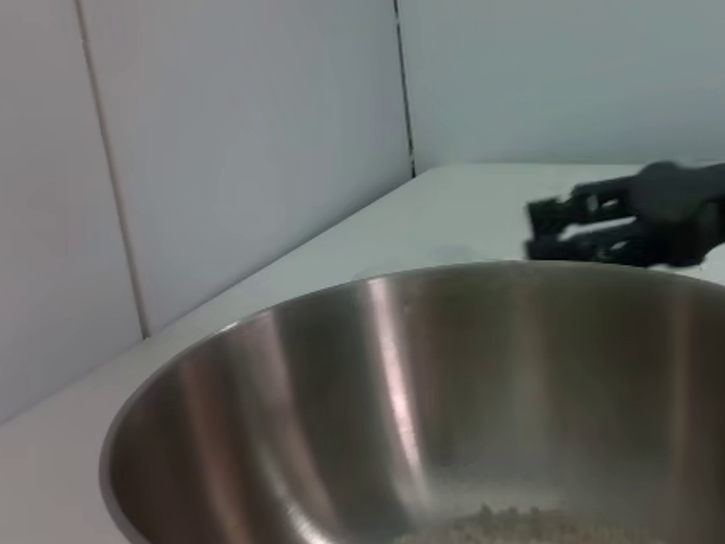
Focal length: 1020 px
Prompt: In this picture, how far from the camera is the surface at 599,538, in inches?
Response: 14.7

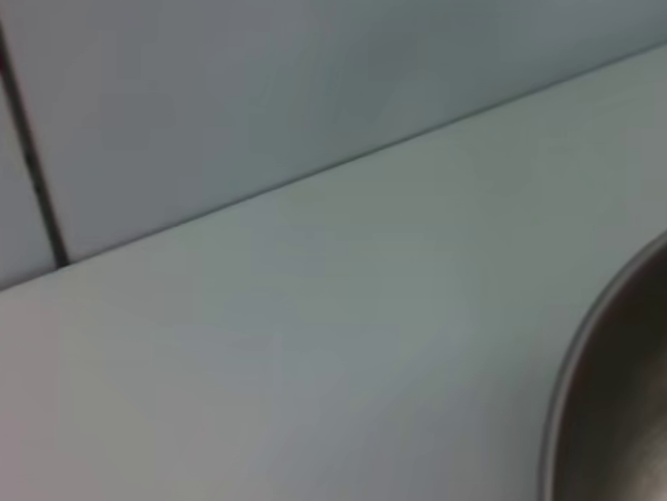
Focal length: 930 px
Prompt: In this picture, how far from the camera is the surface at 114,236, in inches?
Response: 12.9

